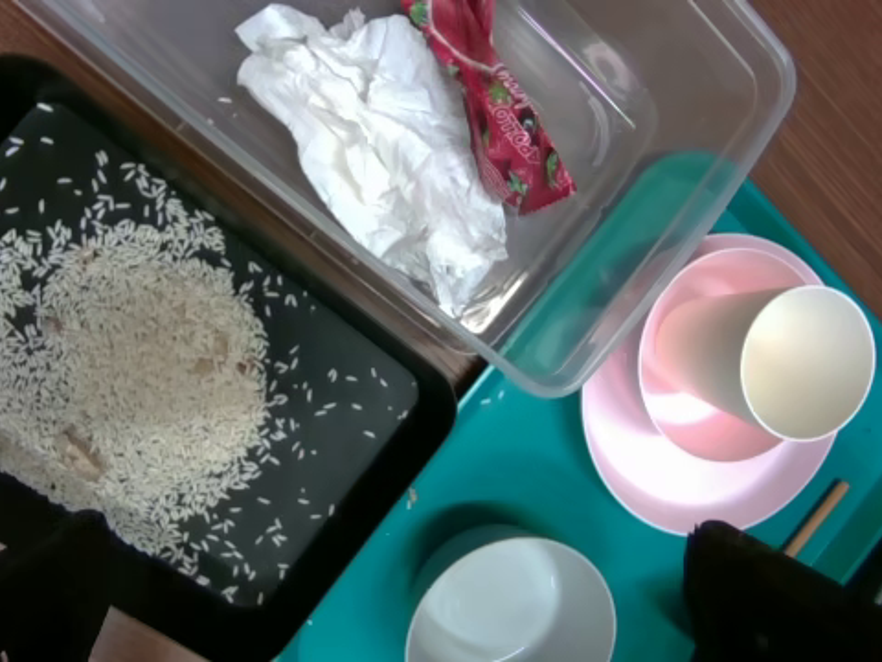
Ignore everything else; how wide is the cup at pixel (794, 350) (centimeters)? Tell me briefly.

It's about 7.0 centimetres across.

